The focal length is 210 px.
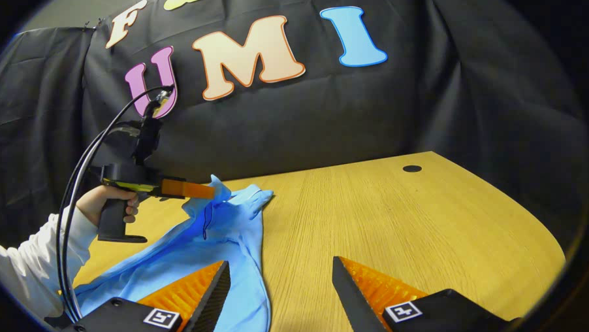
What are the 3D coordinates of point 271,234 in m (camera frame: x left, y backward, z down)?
(0.041, -0.359, 0.141)

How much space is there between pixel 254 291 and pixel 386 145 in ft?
2.07

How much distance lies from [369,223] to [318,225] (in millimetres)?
92

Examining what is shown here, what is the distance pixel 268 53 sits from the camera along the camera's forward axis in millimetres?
608

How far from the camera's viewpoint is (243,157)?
0.72 metres

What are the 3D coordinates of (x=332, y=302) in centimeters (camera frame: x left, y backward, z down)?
(-4.7, -18.7, 17.6)

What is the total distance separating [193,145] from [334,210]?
583 mm

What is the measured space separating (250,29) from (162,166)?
70.4cm

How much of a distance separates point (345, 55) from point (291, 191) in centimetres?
52.3

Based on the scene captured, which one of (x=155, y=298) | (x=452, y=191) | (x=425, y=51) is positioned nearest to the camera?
(x=155, y=298)

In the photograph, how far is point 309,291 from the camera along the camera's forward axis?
21.2 cm

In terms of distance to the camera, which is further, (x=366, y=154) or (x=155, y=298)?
(x=366, y=154)

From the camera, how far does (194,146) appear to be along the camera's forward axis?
714mm

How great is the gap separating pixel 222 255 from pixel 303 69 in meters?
0.63

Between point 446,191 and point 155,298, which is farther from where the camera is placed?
point 446,191

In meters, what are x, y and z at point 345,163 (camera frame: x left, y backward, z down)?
(-0.173, -0.696, -0.012)

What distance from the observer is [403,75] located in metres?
0.58

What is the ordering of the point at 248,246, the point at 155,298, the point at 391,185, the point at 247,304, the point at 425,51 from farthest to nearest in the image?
the point at 425,51
the point at 391,185
the point at 248,246
the point at 247,304
the point at 155,298

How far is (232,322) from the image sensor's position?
168 mm

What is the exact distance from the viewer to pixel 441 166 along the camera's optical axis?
0.49 metres

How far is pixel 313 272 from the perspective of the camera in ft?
0.81

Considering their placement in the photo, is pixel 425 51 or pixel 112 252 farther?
pixel 425 51

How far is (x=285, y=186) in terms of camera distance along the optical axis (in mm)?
589
